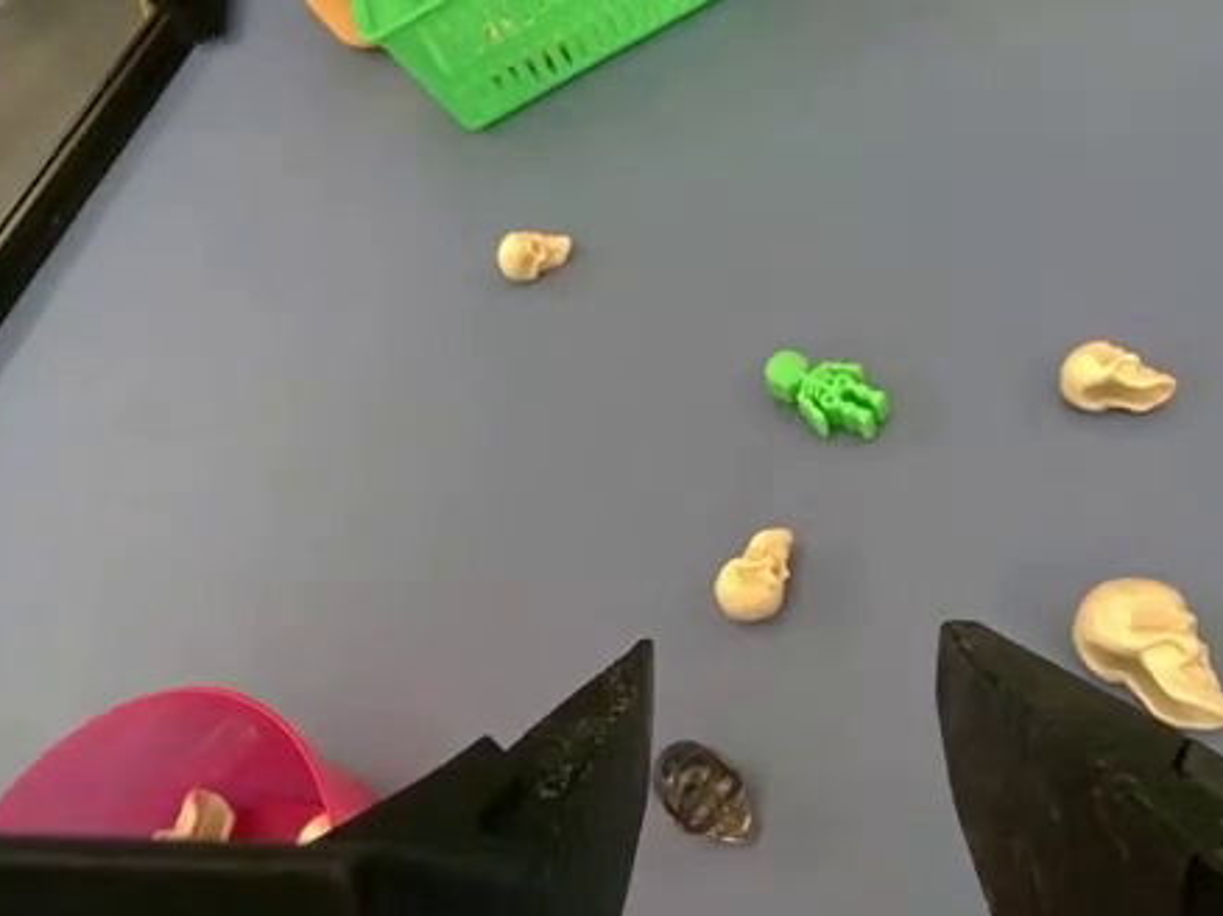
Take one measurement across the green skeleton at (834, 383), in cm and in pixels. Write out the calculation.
Real size ≈ 1.9 cm
Edges: (804, 418), (852, 363)
Size in pixels = √((852 - 804)² + (418 - 363)²) = 73 px
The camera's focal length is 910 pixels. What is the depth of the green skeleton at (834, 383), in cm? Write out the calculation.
Depth = focal length · real size / size in pixels = 910 · 1.9 / 73 = 23.7 cm
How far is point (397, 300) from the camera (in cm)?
32.6
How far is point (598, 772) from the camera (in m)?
0.074
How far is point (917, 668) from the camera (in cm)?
20.3
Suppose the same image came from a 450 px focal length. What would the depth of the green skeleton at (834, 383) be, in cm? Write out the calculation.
Depth = focal length · real size / size in pixels = 450 · 1.9 / 73 = 11.7 cm
